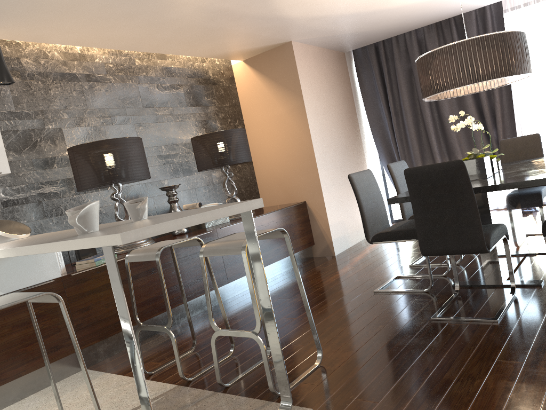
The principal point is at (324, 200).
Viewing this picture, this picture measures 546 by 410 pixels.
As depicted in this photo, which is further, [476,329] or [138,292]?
[138,292]

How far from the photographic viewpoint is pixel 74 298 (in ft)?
10.8

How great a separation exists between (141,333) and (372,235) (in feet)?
6.52

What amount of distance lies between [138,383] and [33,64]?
11.0 ft

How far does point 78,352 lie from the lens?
2.03 metres

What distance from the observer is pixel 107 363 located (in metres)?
3.35

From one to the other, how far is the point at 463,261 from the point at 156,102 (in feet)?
11.2

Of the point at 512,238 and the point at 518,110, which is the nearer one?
the point at 512,238

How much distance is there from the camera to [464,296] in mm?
3242

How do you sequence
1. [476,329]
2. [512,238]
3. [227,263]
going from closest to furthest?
[476,329] → [512,238] → [227,263]

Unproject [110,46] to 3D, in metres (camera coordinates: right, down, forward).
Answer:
(-1.94, -1.39, 4.25)

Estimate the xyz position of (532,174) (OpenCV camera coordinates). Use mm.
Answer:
(1311, -160, 2952)

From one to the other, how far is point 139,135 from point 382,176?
3.55 metres

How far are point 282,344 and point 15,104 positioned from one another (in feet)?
9.47

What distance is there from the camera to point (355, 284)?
13.4 feet

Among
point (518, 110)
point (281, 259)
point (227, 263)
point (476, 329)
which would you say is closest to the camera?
point (476, 329)

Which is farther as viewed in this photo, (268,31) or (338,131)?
(338,131)

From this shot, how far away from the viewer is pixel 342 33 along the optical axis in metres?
5.40

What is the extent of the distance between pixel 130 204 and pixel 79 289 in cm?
151

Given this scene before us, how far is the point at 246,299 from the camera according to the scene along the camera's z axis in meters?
4.35

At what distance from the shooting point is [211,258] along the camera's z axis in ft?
14.2

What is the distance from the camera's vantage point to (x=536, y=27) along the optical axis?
567 cm

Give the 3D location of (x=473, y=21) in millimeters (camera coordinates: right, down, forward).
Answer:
(1837, -2201, 5768)
